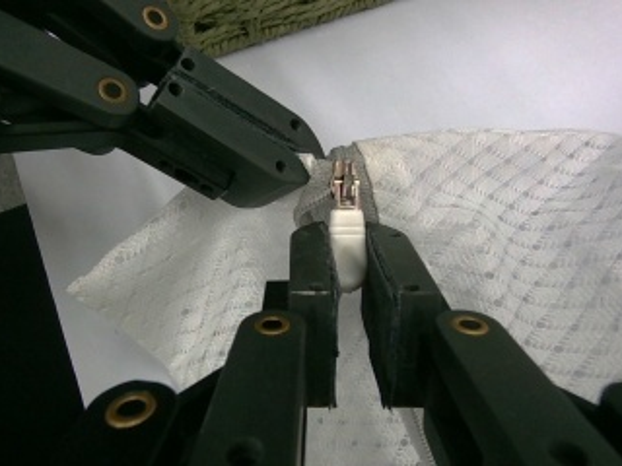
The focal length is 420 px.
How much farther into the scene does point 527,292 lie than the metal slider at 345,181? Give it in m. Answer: 0.056 m
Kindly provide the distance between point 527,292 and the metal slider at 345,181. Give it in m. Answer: 0.094 m
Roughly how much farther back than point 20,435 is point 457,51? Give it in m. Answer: 0.065 m
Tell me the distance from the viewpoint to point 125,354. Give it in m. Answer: 0.136 m
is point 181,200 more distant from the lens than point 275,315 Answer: yes
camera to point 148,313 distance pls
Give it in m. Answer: 0.141 m
